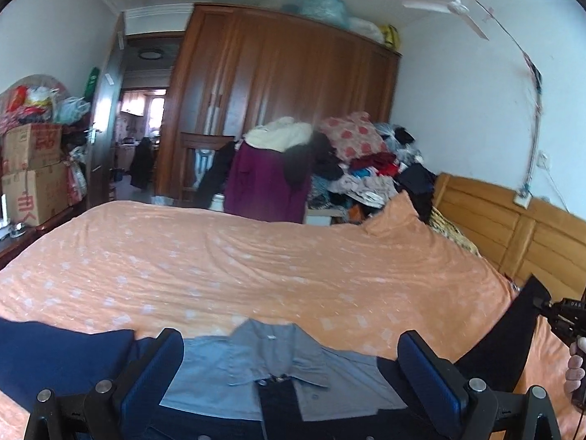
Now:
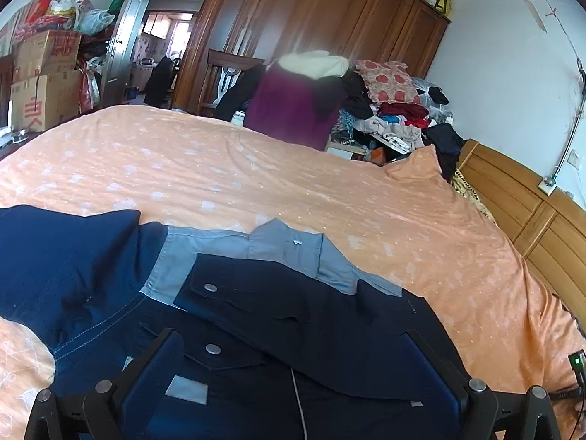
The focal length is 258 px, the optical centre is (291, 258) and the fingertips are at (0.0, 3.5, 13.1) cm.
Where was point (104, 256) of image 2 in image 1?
[112, 372]
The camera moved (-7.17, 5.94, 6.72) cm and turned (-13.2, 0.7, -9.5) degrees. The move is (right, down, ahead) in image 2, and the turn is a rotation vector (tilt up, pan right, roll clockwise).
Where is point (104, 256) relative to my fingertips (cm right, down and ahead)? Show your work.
Match in image 1: (112, 372)
Lens distortion: too large to triangulate
Estimated depth ≈ 24.6 cm
Right of the camera ≈ -22.1 cm
Down from the camera ≈ -0.3 cm
Offset = (right, down, depth) - fingertips = (-22.1, -0.3, 24.6) - (0.0, 3.5, 13.1) = (-22.1, -3.8, 11.5) cm
If I closed now, would that point be between the fingertips? no
